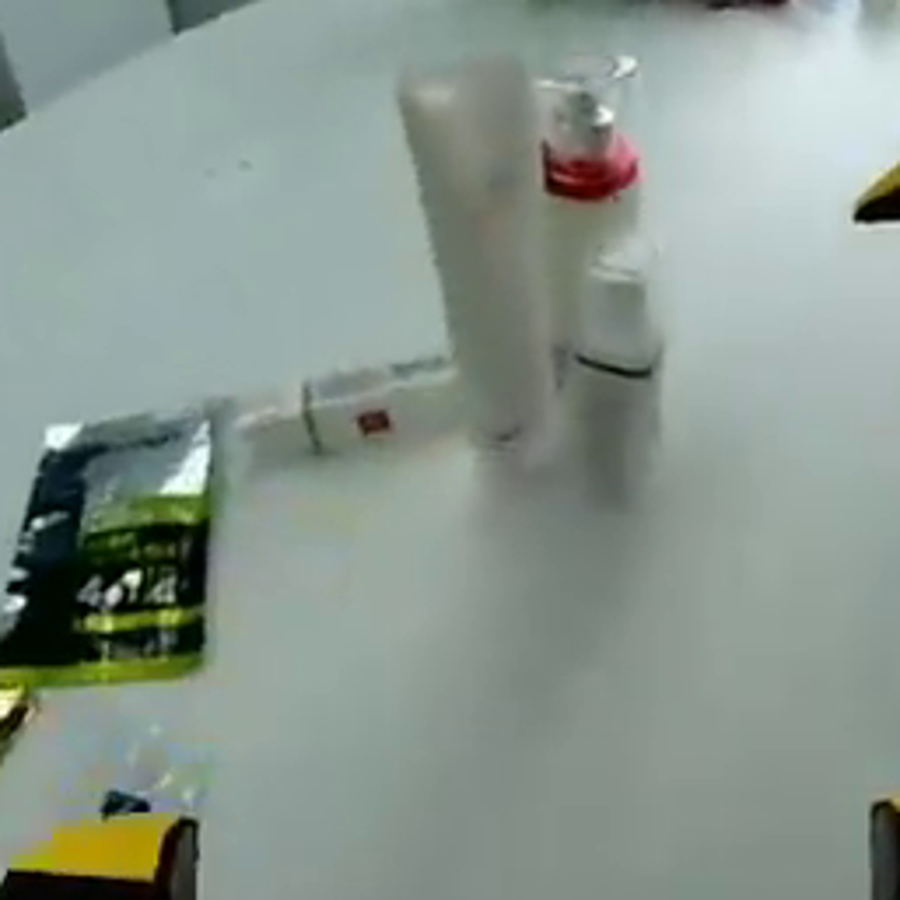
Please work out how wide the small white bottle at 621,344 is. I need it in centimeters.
3.1

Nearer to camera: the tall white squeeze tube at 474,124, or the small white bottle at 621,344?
tall white squeeze tube

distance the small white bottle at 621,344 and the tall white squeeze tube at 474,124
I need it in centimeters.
8.9

